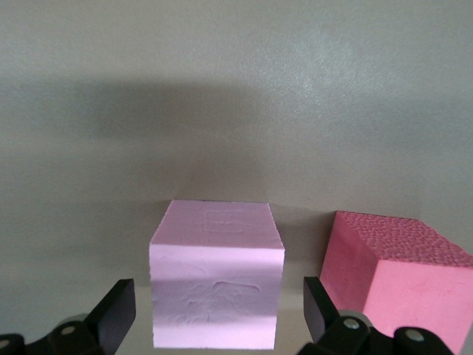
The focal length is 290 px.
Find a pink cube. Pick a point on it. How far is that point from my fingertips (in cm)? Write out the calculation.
Where the fingertips would meet: at (219, 282), depth: about 16.4 cm
Pink cube: at (217, 251), depth: about 13.4 cm
Forward = object depth - fingertip depth = 13.4 - 16.4 = -3.0 cm
Right of the fingertips: about 0.1 cm
Down from the fingertips: about -2.6 cm
Total distance = sqrt(forward^2 + right^2 + down^2) = sqrt((-3.0)^2 + 0.1^2 + (-2.6)^2) = 4.0 cm
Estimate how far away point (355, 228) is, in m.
0.167
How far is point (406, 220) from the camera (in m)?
0.189
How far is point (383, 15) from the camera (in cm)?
15.7
